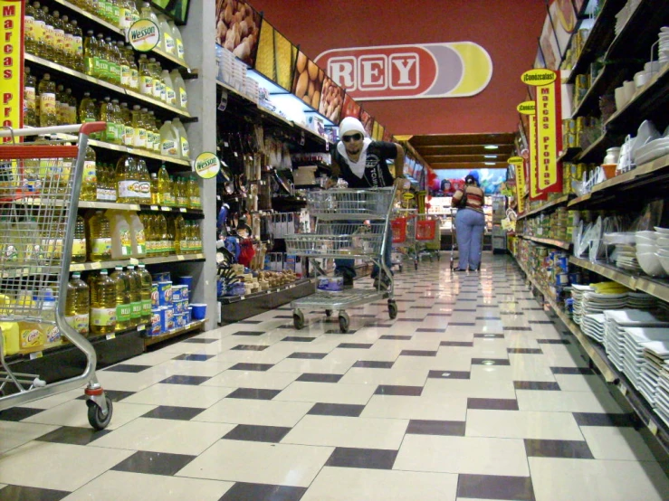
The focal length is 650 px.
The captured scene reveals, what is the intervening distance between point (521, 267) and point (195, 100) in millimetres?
7086

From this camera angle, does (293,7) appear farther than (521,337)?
Yes

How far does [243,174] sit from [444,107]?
8914 millimetres

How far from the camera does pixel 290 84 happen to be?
790cm

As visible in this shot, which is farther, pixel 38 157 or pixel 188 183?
pixel 188 183

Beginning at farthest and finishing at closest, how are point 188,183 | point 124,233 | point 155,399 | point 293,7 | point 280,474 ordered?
point 293,7 > point 188,183 > point 124,233 > point 155,399 > point 280,474

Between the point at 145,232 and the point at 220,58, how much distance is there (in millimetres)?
1978

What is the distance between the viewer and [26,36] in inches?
121

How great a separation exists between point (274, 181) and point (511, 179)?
1403 cm

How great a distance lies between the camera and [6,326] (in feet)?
9.04

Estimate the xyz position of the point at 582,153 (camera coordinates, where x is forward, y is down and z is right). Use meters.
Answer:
(4.95, -0.74, 1.89)

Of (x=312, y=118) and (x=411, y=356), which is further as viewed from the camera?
(x=312, y=118)

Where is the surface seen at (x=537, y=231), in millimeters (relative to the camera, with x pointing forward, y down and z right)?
(7926, -226, 2469)

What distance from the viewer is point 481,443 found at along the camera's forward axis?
2189mm

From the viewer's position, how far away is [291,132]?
7.40 meters

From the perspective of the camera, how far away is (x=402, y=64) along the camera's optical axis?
14.0 metres

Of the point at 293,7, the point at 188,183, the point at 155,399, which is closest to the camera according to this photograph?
the point at 155,399

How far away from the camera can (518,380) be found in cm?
310

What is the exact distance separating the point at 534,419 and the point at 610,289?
3.52 ft

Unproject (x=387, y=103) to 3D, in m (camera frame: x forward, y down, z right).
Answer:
(14.41, -3.26, 1.18)

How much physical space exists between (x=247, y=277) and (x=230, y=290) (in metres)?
0.44

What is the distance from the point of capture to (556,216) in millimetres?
5969

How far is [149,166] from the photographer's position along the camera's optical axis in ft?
14.7
